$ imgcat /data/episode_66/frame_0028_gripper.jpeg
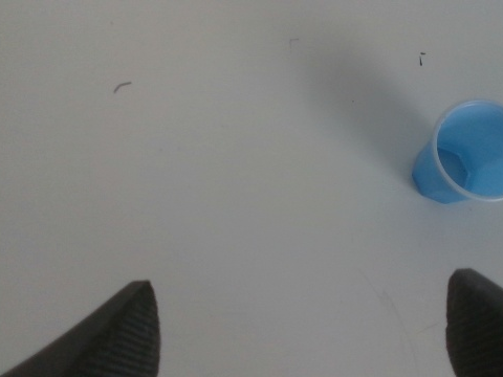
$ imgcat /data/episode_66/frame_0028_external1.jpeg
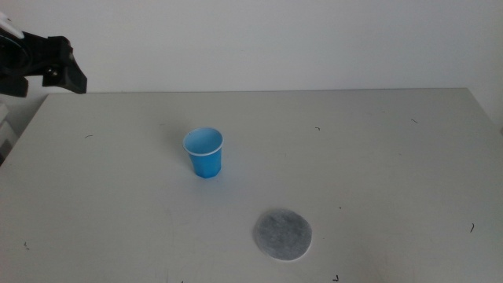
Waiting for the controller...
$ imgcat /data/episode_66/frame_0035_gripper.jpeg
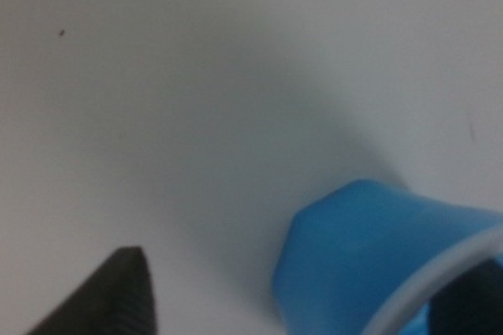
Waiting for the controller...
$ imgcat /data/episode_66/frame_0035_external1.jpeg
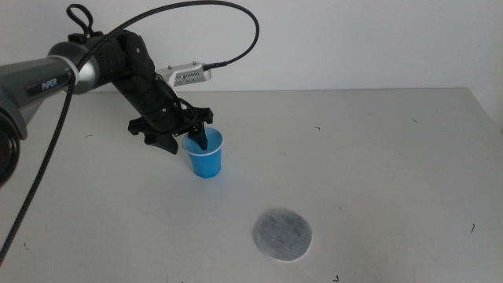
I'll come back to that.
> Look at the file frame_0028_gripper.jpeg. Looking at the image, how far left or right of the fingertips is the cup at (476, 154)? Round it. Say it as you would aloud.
fourteen centimetres right
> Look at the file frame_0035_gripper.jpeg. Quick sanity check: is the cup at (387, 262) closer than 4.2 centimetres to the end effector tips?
yep
